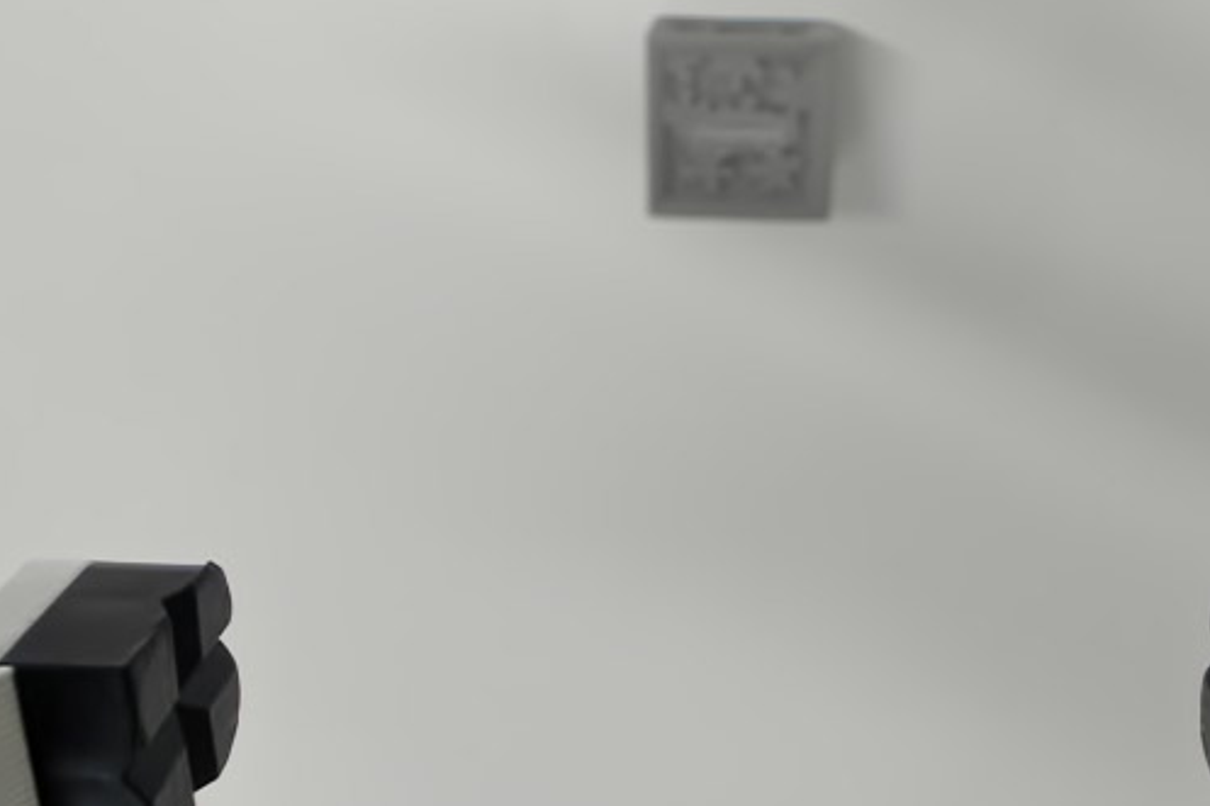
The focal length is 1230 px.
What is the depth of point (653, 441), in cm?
44.4
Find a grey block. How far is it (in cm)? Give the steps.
Position in the image: (738, 86)
Edge pixels: (651, 116), (832, 120)
Apparent size = √((832 - 651)² + (120 - 116)²) = 181 px
Actual size ≈ 5.3 cm
Distance from the camera = focal length · actual size / apparent size = 1230 · 5.3 / 181 = 36.0 cm
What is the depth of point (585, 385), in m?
0.438
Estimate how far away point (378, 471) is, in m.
0.448
